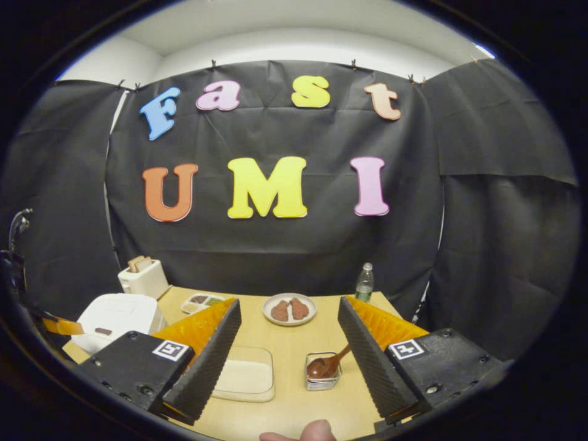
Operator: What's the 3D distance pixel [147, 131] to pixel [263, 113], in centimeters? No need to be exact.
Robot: 64 centimeters
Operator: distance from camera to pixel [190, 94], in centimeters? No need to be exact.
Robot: 74 centimeters
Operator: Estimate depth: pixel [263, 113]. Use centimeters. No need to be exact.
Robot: 81 centimeters
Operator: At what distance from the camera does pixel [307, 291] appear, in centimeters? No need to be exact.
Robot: 88 centimeters
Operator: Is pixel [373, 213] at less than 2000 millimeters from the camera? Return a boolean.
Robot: true
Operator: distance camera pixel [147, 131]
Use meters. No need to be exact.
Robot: 0.72 meters
